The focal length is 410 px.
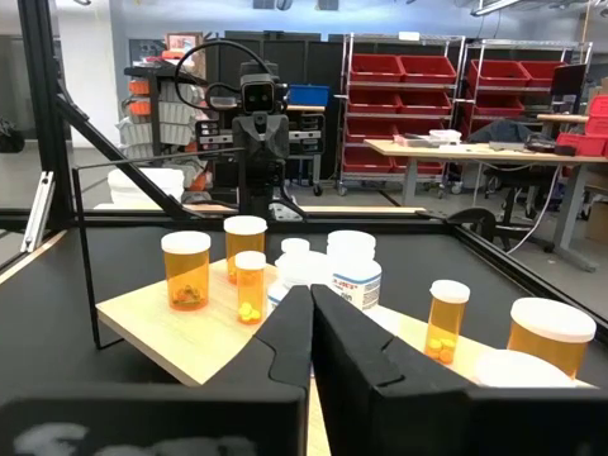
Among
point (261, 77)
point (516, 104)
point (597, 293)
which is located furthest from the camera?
point (516, 104)

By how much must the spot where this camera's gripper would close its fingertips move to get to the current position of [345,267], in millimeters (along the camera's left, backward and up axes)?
(-32, -231, -14)

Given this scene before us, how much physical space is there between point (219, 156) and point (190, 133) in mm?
2258

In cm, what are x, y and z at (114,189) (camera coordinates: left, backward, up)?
(114.7, -238.8, 23.4)

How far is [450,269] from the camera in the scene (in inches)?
24.71

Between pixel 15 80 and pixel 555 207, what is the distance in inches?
213.39

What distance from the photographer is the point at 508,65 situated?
15.054 ft

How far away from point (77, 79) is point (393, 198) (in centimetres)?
375.9

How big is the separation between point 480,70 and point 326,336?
203.38 inches

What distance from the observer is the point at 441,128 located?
4.688 metres

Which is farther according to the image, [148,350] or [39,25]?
[39,25]

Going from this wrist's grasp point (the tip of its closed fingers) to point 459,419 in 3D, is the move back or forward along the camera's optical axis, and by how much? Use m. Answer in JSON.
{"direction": "back", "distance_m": 0.072}

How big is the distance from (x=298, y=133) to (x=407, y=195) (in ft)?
8.732

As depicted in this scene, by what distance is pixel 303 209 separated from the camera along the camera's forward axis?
0.847m

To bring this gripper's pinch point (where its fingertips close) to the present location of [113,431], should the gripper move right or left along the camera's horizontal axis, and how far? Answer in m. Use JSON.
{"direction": "left", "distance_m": 0.018}

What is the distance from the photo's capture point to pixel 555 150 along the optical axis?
2834 mm

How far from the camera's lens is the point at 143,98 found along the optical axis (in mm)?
2610

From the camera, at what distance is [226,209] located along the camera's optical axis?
81.6 centimetres

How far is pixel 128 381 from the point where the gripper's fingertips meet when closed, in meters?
0.311

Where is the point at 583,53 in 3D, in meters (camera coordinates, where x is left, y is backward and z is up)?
(-3.071, -4.781, 1.926)

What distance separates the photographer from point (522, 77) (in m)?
4.625

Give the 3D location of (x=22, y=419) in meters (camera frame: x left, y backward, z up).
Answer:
(0.025, -0.034, -0.017)

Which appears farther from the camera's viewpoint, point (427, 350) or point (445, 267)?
point (445, 267)

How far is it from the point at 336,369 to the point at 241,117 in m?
0.537

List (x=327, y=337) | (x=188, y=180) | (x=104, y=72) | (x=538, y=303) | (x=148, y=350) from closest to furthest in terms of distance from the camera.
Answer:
(x=327, y=337), (x=538, y=303), (x=148, y=350), (x=188, y=180), (x=104, y=72)

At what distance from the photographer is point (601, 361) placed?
425 mm
